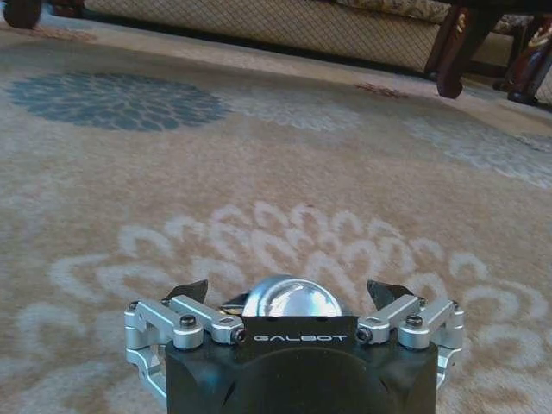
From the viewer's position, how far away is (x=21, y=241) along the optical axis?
0.264 metres

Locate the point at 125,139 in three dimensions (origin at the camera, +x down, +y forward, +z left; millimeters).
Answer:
(-98, 467, 204)

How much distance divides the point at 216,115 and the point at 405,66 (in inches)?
58.74

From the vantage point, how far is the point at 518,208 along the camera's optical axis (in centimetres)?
48.6

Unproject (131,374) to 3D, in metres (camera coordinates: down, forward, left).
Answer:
(0.094, 0.190, 0.080)

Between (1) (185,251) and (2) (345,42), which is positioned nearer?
(1) (185,251)

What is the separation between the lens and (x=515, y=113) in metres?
1.255

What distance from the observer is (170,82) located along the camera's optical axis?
0.776 m

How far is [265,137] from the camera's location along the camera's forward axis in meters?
0.564

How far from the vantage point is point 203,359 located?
0.121 m

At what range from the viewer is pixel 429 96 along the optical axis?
4.155 ft

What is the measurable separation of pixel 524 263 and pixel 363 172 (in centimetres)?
22.7

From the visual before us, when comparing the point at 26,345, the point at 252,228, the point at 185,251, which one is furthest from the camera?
the point at 252,228

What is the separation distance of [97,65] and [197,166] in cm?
57.8

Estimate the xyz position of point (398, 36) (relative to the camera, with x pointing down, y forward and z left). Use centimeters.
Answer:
(-85.5, 165.1, -62.6)

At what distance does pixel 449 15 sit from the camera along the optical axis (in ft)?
5.290

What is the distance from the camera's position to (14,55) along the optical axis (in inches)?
29.53

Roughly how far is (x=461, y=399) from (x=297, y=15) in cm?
168.9

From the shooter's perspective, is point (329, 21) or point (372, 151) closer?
point (372, 151)

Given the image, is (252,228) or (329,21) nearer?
(252,228)

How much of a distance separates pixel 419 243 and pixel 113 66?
808 millimetres

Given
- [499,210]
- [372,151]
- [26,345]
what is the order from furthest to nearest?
[372,151] > [499,210] > [26,345]

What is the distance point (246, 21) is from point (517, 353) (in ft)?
5.423
